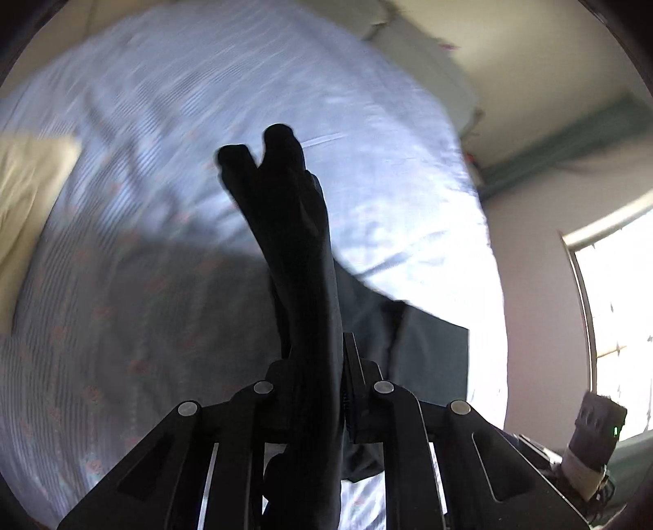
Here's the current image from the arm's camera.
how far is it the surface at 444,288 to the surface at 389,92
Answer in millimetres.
The actual distance between the surface at 444,288 and the surface at 389,92 is close to 892 millimetres.
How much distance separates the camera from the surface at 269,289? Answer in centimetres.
The range from the camera to the surface at 269,289 is 29.9 centimetres.
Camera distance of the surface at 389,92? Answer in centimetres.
The estimated depth of the surface at 389,92 from the camera is 85.3 centimetres.
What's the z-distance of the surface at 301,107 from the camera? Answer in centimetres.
Seen from the camera, the surface at 301,107 lies at a depth of 46.5 centimetres.
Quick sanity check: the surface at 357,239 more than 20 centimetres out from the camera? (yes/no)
yes
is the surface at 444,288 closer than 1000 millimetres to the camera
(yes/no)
yes
